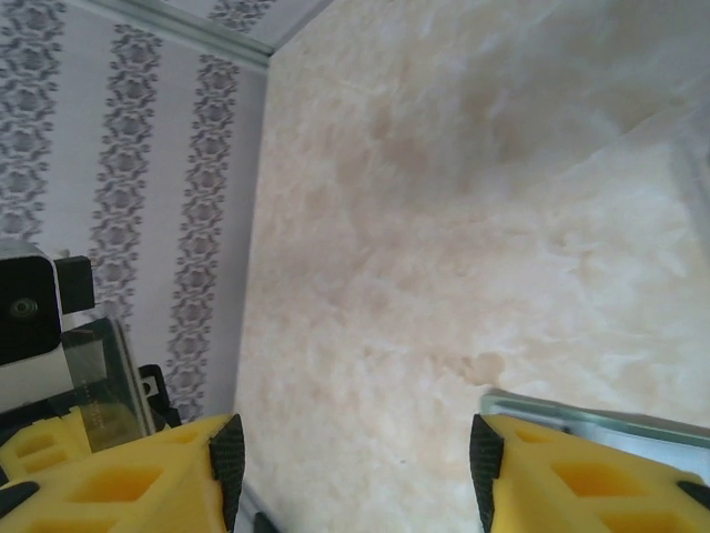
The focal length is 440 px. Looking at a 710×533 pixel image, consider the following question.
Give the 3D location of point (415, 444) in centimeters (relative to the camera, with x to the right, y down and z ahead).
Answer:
(5.3, 15.2, 38.2)

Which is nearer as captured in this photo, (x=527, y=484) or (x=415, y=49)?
(x=527, y=484)

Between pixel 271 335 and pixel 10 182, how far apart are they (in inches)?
17.01

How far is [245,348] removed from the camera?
0.736 metres

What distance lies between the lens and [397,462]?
1.309 feet

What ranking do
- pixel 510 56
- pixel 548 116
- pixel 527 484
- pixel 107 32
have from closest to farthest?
pixel 527 484 → pixel 548 116 → pixel 510 56 → pixel 107 32

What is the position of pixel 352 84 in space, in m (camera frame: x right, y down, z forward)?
(-0.004, -0.224, 0.523)

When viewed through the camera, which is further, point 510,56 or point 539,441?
point 510,56

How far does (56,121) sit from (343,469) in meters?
0.641

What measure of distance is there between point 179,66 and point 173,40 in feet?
0.134

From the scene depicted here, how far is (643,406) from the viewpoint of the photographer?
0.781ft

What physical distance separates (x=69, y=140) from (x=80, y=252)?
0.559ft

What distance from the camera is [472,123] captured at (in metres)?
0.360

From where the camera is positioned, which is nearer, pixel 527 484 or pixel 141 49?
pixel 527 484

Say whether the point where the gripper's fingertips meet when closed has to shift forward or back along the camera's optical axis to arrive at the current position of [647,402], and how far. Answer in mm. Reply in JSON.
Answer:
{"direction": "forward", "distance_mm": 143}

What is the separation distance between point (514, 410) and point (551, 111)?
20.8cm

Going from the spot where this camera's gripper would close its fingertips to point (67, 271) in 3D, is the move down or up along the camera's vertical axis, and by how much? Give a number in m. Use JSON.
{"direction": "up", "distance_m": 0.035}

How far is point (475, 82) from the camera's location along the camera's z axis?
14.17 inches

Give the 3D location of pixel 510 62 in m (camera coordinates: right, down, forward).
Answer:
(0.119, -0.160, 0.332)

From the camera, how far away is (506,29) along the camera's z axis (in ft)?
1.107

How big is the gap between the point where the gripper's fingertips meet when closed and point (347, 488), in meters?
0.414

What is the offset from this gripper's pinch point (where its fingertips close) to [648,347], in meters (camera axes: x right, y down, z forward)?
(0.161, 0.006, 0.145)

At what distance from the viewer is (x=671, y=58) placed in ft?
0.790

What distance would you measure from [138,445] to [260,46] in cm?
83.8

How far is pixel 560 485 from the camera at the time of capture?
0.062m

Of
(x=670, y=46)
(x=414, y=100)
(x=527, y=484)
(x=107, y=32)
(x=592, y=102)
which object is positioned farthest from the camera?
(x=107, y=32)

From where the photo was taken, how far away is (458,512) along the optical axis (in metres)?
0.336
